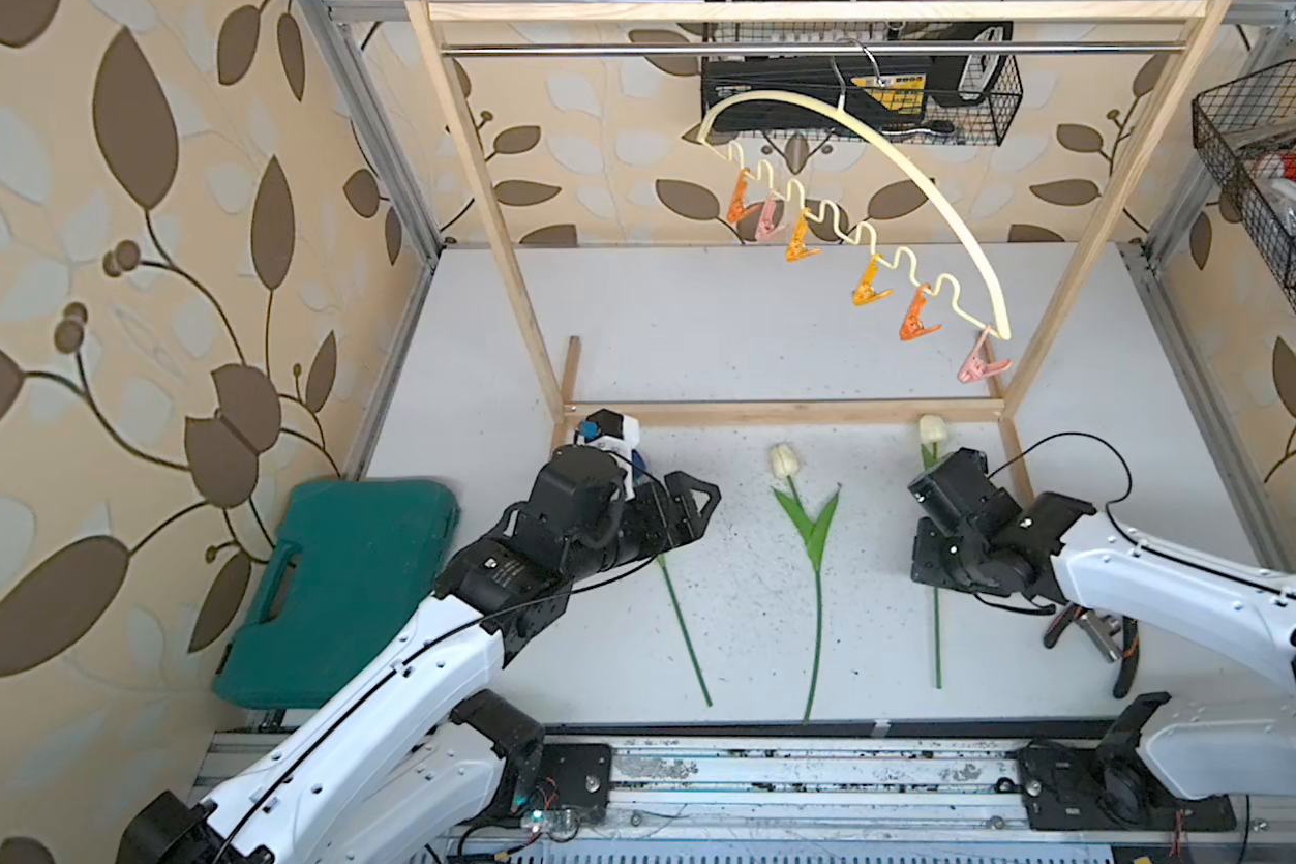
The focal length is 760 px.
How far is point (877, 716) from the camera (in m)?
0.80
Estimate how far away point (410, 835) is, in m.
0.55
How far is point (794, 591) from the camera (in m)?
0.88
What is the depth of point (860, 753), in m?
0.79
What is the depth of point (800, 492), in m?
0.96
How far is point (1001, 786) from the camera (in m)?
0.76
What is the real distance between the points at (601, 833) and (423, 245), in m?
0.88
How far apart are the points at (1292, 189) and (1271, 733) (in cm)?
53.2
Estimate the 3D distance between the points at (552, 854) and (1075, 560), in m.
0.56
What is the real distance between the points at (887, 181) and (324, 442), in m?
0.87
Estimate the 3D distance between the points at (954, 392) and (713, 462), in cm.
35.3
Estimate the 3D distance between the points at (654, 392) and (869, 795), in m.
0.54
